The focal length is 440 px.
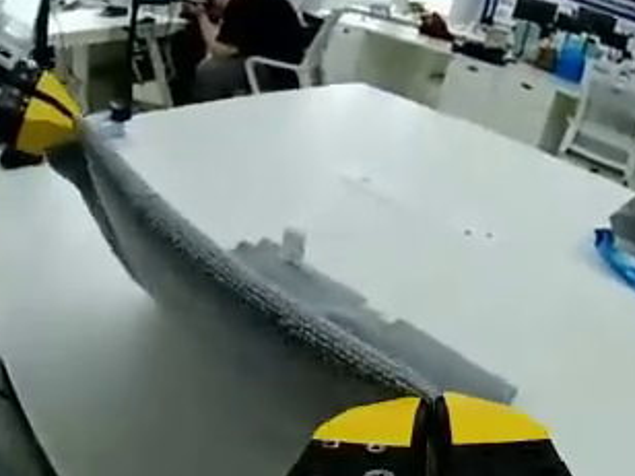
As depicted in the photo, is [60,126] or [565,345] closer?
[60,126]

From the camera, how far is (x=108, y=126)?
0.74 meters

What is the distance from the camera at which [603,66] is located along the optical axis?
2620mm

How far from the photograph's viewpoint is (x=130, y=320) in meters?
0.40

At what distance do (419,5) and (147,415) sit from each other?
653.4 cm

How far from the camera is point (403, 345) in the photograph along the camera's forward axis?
413 mm

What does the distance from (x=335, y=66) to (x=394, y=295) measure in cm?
326.3

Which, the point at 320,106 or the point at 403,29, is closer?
the point at 320,106

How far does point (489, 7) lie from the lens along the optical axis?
5.82m

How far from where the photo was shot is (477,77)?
2.68m

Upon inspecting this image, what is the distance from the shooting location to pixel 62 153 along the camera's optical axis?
0.26 meters

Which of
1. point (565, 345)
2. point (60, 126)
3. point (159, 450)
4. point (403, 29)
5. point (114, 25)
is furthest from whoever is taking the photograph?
point (403, 29)

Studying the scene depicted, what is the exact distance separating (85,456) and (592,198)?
3.200 ft

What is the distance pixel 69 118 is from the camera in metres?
0.26

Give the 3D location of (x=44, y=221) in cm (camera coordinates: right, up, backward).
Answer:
(-37.7, 1.3, -51.0)

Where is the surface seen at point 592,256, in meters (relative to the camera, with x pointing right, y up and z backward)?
(0.434, -0.037, -0.597)

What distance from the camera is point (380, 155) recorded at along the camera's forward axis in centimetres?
83.8

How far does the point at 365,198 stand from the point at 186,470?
0.49 m

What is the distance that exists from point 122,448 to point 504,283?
46.8 cm

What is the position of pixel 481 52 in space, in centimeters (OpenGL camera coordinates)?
(113.3, 133.6, -276.3)

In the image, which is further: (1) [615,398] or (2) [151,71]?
(2) [151,71]

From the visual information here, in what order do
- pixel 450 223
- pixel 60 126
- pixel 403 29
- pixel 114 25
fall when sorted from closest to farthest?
1. pixel 60 126
2. pixel 450 223
3. pixel 114 25
4. pixel 403 29

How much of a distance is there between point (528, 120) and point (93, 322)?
276.9 centimetres
